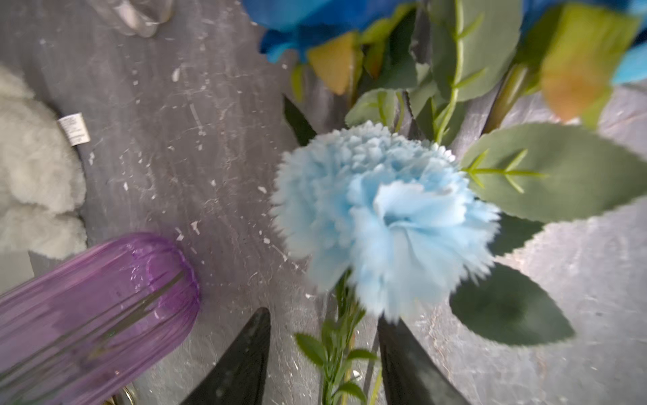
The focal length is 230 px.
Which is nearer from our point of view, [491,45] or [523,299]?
[491,45]

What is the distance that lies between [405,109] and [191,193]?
0.17 meters

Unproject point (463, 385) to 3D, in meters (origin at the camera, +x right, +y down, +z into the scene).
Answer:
(0.085, 0.109, 0.137)

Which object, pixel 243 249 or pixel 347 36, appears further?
pixel 243 249

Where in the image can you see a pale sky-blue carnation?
(382, 224)

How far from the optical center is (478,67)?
7.0 centimetres

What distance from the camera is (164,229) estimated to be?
0.21 m

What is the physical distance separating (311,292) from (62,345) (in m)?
0.16

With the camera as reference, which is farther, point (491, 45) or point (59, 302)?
point (59, 302)

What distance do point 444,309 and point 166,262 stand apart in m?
0.22

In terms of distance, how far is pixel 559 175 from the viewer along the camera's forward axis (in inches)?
2.60

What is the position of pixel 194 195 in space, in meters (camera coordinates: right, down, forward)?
(-0.106, 0.001, 0.186)

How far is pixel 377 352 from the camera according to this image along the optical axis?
154mm

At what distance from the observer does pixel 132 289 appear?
17.7 centimetres

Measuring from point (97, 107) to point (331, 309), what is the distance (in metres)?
0.26

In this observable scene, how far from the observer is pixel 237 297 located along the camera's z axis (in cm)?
19.5

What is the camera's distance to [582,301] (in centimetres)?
10.7

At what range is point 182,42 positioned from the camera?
0.16 metres
